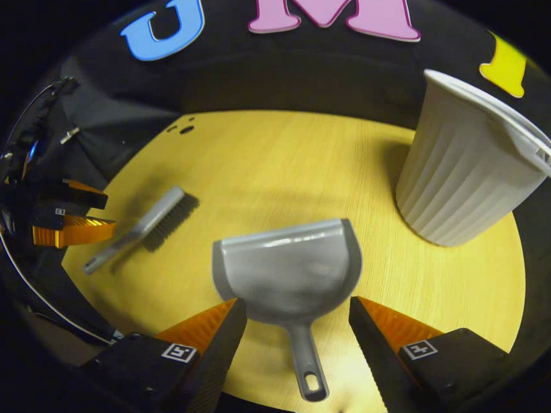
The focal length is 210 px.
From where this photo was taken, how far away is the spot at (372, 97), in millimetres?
Around 388 millimetres.
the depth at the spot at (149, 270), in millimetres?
That's 307 millimetres.
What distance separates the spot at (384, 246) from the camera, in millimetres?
268 millimetres or so.
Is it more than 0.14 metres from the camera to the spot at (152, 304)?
Yes.
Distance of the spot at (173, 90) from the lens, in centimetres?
Estimated at 48.0 centimetres.
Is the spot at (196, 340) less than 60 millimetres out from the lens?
No.
